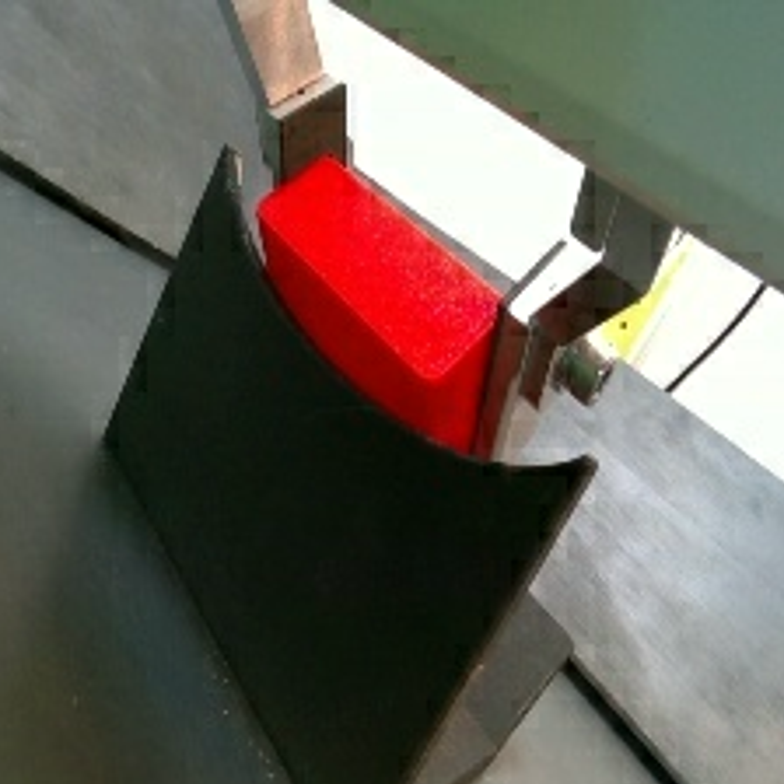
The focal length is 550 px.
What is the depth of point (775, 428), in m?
0.471
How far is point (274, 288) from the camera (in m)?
0.141
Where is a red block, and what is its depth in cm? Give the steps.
Location: (400, 320)
Opposite edges: (262, 202), (480, 383)
Span in pixels = sqrt((480 - 262)^2 + (383 - 202)^2) = 283 px
True span ≈ 8.5 cm
Depth = focal length * true span / span in pixels = 550 * 8.5 / 283 = 16.5 cm
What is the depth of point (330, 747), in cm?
11.2
